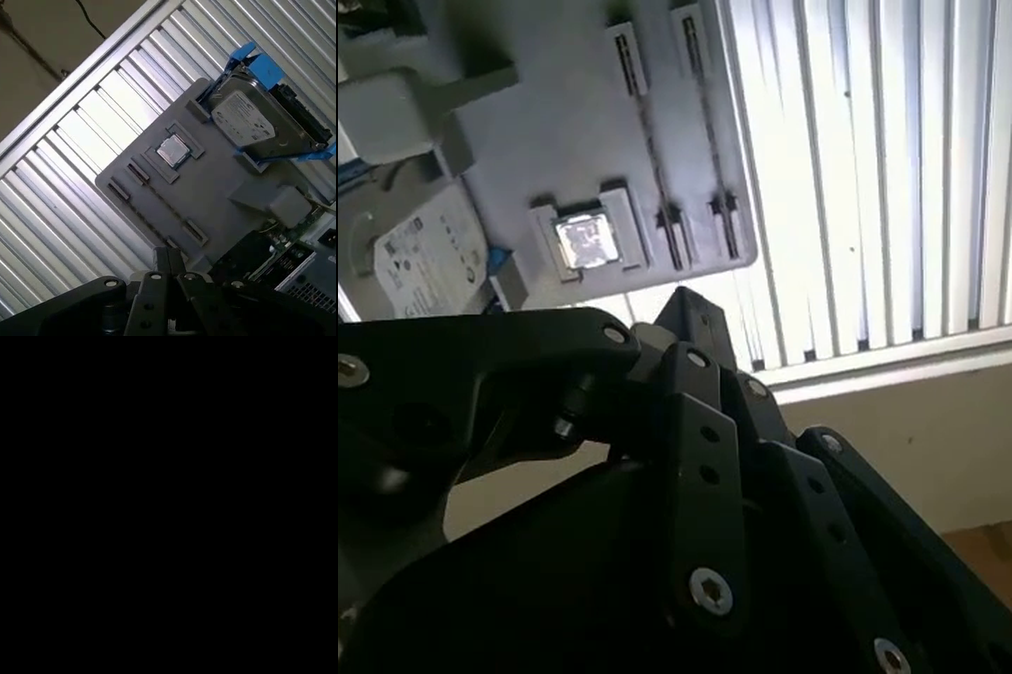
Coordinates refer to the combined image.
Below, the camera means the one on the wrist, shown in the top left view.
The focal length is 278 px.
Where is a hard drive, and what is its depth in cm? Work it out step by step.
Location: (252, 126)
Endpoints: (224, 79), (299, 154)
Size in the image = √((299 − 224)² + (154 − 79)²) = 106 px
Real size ≈ 10.0 cm
Depth = focal length × real size / size in the image = 278 × 10.0 / 106 = 26.2 cm
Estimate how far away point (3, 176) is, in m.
0.378
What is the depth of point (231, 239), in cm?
37.4
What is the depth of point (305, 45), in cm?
38.1
